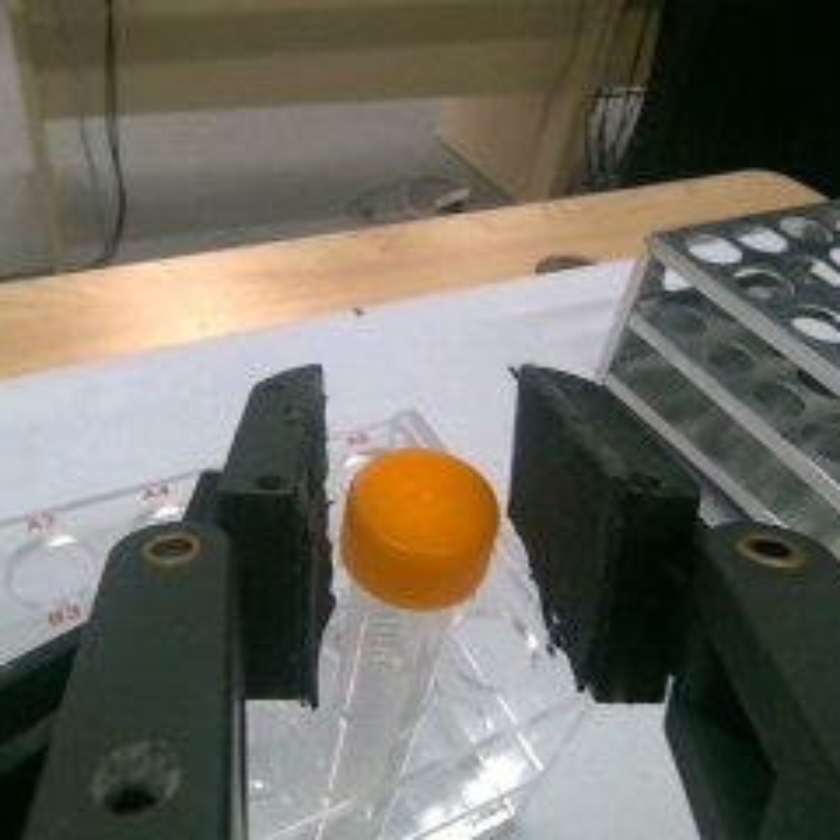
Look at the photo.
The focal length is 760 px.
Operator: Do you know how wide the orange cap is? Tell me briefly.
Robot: 17 mm, roughly.
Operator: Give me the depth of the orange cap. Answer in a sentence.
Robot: I'd estimate 90 mm.
